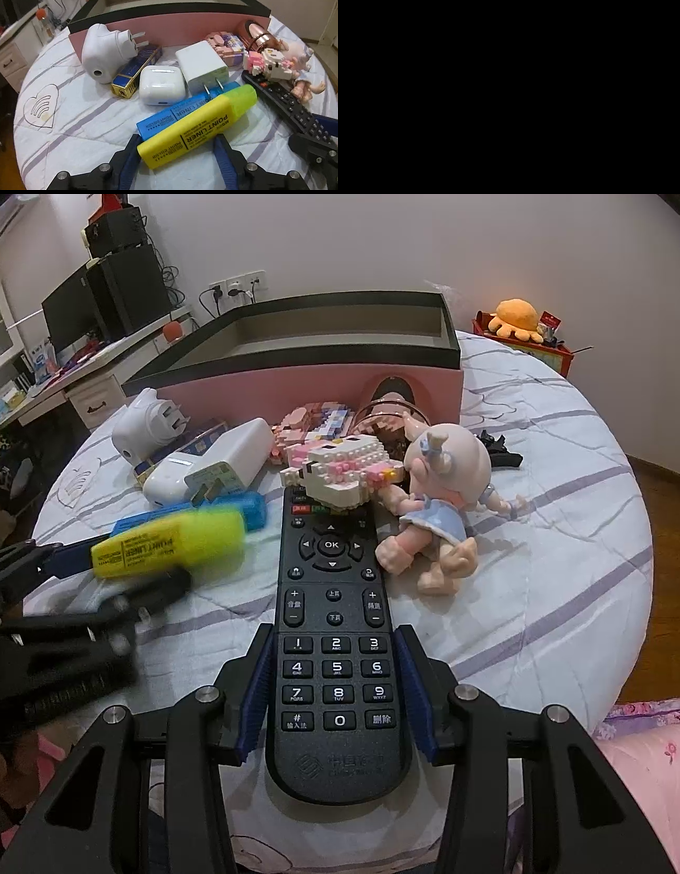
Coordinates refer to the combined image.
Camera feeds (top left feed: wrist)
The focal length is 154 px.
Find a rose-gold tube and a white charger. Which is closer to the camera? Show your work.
Rose-gold tube: at (257, 33), depth ≈ 16.3 cm
White charger: at (202, 66), depth ≈ 13.3 cm
Compare the depths: 13.3 < 16.3
Closer: white charger
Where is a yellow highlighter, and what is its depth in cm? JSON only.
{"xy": [195, 128], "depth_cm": 10.2}
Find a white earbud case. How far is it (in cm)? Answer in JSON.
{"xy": [160, 83], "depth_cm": 13.2}
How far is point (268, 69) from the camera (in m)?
0.127
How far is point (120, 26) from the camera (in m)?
0.155
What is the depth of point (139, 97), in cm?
13.3
